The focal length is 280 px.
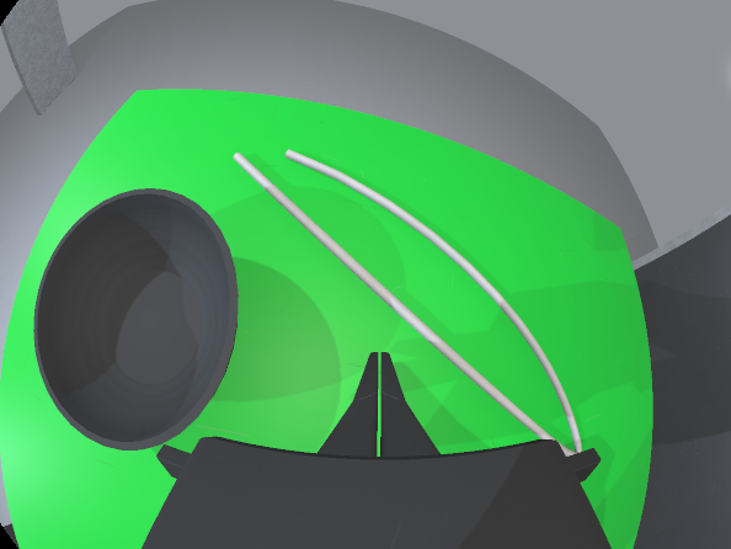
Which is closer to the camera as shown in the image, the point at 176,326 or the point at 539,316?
the point at 176,326

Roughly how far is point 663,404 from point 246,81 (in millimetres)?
2321

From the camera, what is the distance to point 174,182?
13.2 cm

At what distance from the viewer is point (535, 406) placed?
5.35 inches

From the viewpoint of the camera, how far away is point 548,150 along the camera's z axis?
6.932 ft

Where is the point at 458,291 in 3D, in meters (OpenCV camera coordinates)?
(0.052, 0.009, 0.152)

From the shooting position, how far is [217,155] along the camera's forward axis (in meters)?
0.146

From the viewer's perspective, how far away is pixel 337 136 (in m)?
0.175

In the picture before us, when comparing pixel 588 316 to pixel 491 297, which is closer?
pixel 491 297

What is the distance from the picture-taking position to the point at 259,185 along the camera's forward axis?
0.145 m

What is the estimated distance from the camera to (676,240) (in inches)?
31.20

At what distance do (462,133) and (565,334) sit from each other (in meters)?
1.966

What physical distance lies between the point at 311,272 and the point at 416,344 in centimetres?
6.2

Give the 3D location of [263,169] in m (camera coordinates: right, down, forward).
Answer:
(-0.060, -0.062, 0.150)

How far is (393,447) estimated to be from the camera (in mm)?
63

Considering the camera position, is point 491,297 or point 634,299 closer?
point 491,297

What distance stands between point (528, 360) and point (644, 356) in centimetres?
20.9

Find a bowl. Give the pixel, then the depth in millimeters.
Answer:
(137,318), 99 millimeters
